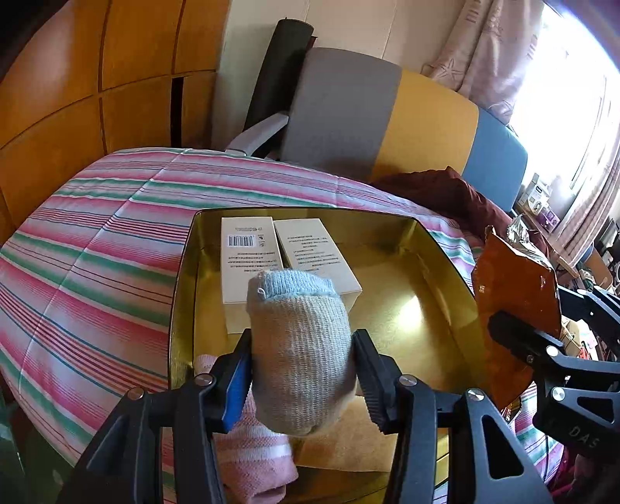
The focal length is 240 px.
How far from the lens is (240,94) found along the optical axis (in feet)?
3.074

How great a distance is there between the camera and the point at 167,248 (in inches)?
9.42

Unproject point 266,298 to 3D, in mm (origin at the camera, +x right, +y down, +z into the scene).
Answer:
(-17, 12, 103)

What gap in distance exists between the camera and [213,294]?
213 mm

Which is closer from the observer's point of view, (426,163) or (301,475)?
(301,475)

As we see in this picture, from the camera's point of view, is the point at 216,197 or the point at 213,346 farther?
the point at 216,197

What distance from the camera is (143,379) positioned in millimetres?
146

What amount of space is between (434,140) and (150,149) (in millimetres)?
956

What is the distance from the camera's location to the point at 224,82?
0.883m

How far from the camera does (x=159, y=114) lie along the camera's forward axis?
25.12 inches

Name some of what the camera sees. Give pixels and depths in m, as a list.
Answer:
- rolled sock [300, 349]: 0.094 m

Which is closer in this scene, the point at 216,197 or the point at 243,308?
the point at 243,308

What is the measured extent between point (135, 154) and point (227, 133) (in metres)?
0.830

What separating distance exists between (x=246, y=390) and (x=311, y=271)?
11.5 cm

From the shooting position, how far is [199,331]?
0.608 ft

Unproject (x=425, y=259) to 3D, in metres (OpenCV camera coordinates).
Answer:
(0.154, -0.015, 0.279)

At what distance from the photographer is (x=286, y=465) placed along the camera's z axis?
0.345 ft

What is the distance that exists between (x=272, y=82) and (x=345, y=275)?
97.4 centimetres
